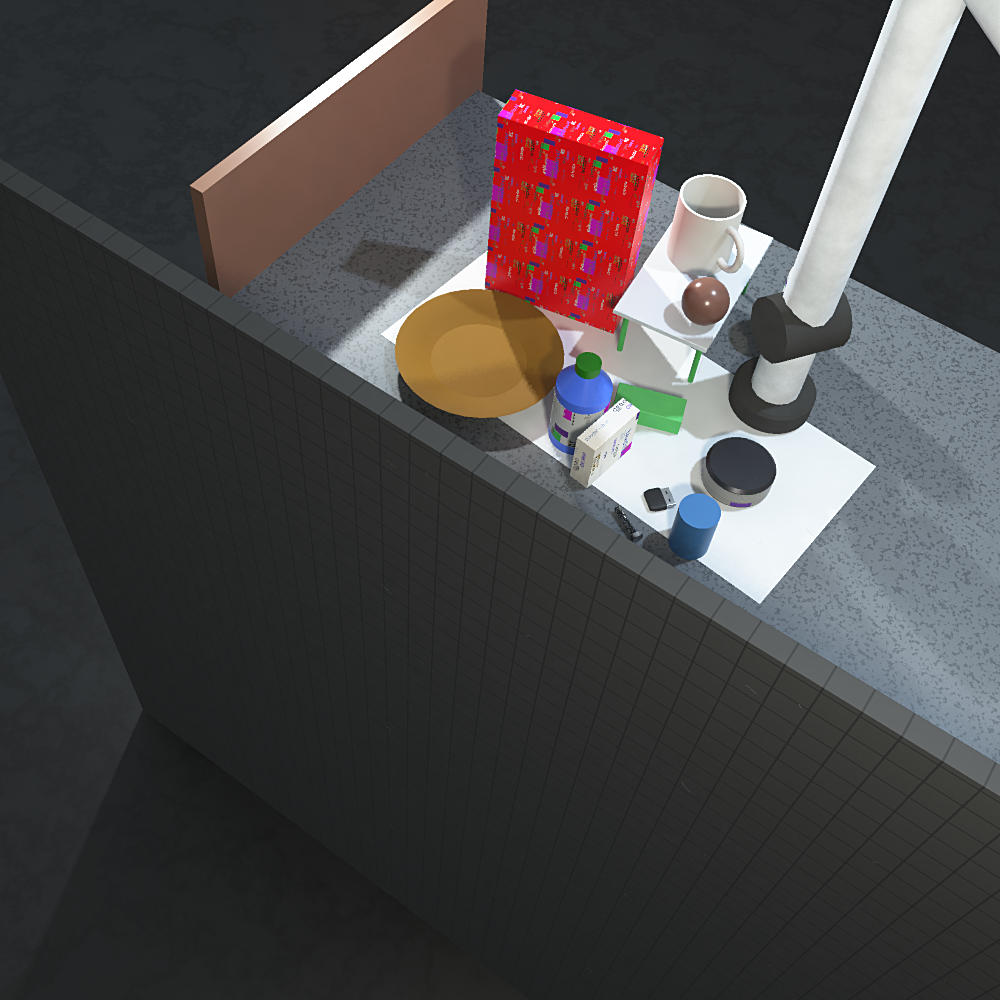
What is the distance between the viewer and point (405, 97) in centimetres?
169.1

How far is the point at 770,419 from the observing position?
148.9cm

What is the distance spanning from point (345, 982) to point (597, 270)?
3.648ft

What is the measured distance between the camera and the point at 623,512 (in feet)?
4.666

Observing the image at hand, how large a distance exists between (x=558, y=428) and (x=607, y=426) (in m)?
0.070

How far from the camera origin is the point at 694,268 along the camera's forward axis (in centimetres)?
152.8

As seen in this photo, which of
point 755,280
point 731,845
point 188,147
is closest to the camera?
point 731,845

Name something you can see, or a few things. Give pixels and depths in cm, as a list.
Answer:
- box (568, 208): 145.6 cm
- bottle (578, 400): 139.7 cm

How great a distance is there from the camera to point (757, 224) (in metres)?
2.809

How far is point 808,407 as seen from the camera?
1499 millimetres

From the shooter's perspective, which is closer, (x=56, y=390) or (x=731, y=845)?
(x=731, y=845)

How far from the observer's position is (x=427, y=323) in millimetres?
1564

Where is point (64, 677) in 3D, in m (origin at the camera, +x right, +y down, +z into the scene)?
(-0.741, 0.302, 2.063)

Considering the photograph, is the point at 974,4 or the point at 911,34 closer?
the point at 974,4

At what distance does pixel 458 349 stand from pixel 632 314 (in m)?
0.228

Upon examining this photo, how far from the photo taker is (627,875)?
4.031 feet

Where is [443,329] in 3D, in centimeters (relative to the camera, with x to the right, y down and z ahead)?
(-7.3, -22.1, 156.9)

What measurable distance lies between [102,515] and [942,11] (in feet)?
3.423
